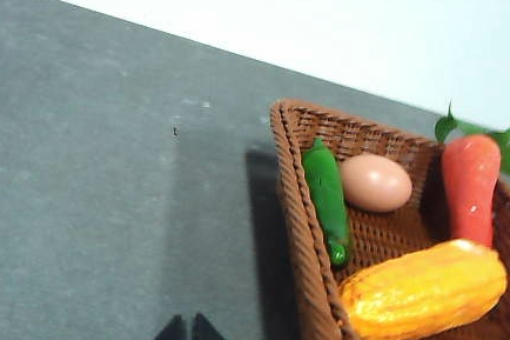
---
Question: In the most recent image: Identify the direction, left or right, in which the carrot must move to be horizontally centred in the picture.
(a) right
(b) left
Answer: (b) left

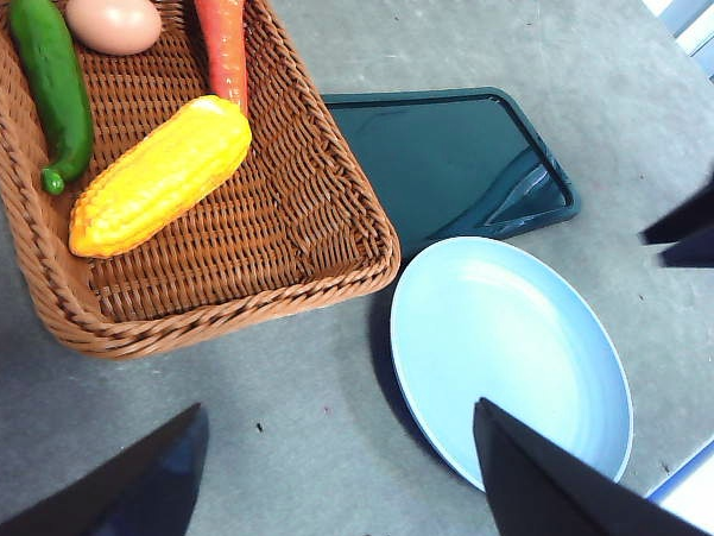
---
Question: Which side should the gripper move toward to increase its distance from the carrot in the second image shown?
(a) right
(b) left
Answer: (a) right

